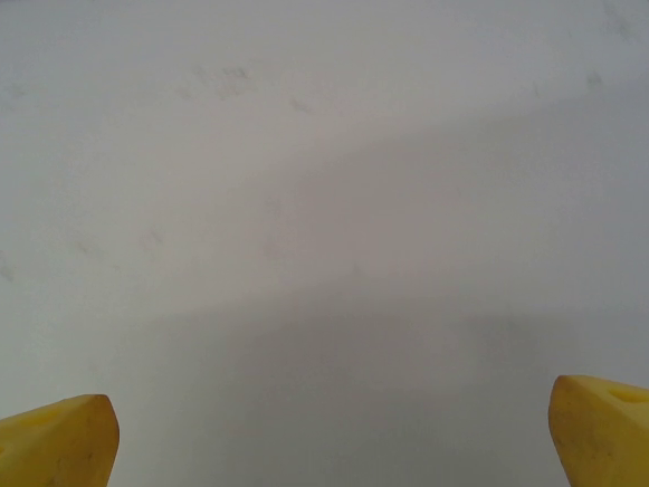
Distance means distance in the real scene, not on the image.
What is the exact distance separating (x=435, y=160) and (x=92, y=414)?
160 millimetres

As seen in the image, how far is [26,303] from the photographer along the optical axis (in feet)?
0.59

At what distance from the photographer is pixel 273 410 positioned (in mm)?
143

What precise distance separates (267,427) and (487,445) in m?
0.07

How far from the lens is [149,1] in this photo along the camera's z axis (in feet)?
1.02

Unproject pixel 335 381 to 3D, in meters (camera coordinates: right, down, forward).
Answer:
(0.004, 0.046, 0.145)

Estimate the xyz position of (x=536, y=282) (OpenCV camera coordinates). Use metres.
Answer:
(0.075, 0.014, 0.156)

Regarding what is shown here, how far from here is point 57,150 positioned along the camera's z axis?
23.2 centimetres

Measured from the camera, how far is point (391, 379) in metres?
0.14

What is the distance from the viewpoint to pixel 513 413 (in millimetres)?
133

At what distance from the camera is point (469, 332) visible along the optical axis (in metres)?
0.15

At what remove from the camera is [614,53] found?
0.712ft

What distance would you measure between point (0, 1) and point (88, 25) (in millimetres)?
110

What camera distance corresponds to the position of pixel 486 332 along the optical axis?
14.8 centimetres

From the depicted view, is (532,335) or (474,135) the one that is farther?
(474,135)

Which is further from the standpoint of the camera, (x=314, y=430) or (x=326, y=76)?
(x=326, y=76)

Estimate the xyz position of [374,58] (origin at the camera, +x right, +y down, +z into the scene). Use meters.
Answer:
(0.028, -0.102, 0.239)

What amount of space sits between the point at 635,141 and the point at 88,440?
8.68 inches

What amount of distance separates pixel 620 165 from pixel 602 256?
0.05 m

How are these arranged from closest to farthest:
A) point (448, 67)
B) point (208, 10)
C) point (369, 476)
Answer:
point (369, 476) → point (448, 67) → point (208, 10)

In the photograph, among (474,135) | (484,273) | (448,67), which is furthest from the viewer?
(448,67)

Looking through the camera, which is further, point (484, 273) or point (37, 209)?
point (37, 209)

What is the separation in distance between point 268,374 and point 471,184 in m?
0.11
